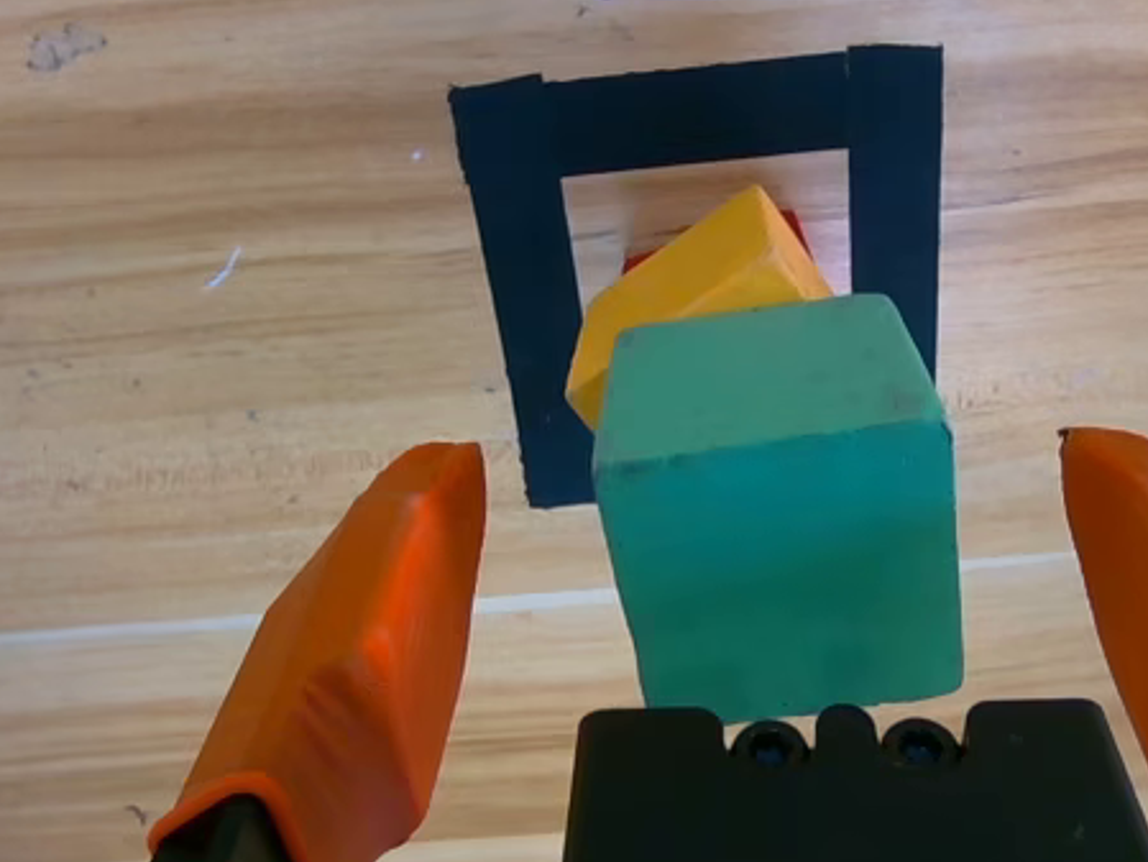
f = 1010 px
**Question:** how far away is the green cube near (775, 448) from the camera in this shot
Answer in centimeters. Digits only.
**Answer:** 11.3

**Question:** Do you know how wide the green cube near (775, 448) is? Answer in centimeters. Digits only.
**Answer:** 4.0

**Question:** How far does the camera sit from the yellow cube near (735, 262)? Answer in centimeters. Digits only.
**Answer:** 14.8

